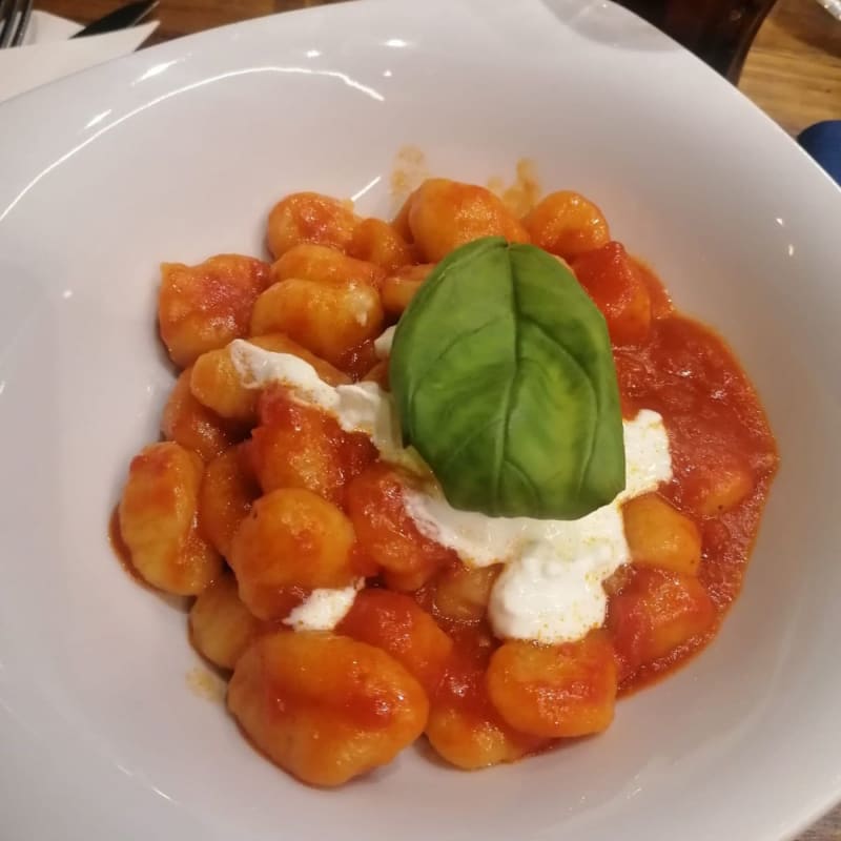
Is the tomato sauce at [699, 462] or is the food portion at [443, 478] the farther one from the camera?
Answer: The tomato sauce.
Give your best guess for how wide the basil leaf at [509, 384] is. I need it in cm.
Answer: ~4.6 cm.
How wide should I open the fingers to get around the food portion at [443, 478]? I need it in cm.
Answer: ~14.8 cm.
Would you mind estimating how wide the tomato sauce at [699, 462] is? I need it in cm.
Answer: ~3.9 cm.
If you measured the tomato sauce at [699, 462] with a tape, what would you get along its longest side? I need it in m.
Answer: ~0.092 m.
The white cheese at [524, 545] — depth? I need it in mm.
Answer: ~321 mm.
